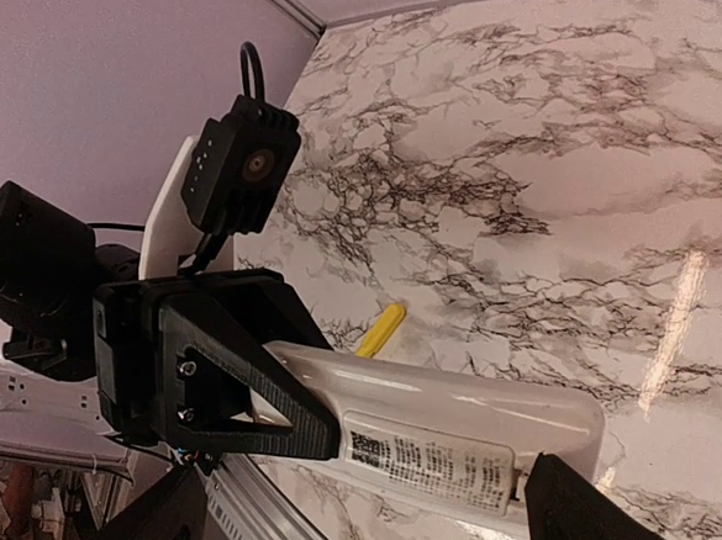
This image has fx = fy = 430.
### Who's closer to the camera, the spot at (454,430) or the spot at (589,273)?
The spot at (454,430)

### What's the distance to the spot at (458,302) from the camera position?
39.9cm

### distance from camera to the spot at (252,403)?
15.9cm

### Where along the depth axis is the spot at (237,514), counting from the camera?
50.1cm

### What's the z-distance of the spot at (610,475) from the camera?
26.2cm

